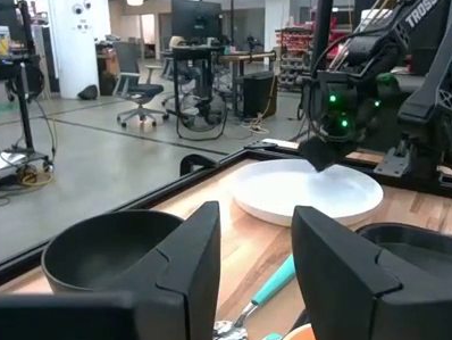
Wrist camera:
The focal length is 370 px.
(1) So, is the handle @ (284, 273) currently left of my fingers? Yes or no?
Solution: No
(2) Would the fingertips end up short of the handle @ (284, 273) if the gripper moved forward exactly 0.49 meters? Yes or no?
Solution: No
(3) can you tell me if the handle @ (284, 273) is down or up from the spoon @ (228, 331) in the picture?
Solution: up
